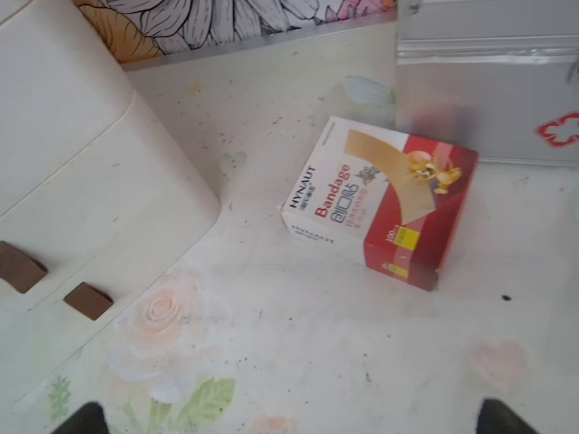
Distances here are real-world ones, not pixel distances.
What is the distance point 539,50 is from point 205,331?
0.314 m

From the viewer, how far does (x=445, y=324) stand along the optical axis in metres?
0.289

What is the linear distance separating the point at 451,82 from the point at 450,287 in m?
0.147

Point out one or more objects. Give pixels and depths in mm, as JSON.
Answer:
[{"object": "red-and-white bandage box", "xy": [391, 201], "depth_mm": 296}]

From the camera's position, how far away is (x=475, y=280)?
0.976 feet

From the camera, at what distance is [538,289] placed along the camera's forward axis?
28.5 centimetres

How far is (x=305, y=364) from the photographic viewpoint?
300 millimetres

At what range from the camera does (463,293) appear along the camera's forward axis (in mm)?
295

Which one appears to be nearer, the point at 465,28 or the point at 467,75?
the point at 465,28

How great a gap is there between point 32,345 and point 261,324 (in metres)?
0.190

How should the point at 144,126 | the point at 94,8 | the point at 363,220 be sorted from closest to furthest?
1. the point at 144,126
2. the point at 363,220
3. the point at 94,8

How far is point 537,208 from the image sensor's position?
1.016 ft

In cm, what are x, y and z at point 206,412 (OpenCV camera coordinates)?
(-6.5, 14.3, 30.2)

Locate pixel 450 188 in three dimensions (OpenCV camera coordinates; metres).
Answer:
(0.124, -0.020, 0.289)

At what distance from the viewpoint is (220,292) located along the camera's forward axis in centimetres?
34.3

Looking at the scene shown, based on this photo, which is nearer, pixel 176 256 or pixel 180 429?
pixel 180 429

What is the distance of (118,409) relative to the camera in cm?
31.9

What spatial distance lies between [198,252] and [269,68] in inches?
9.12
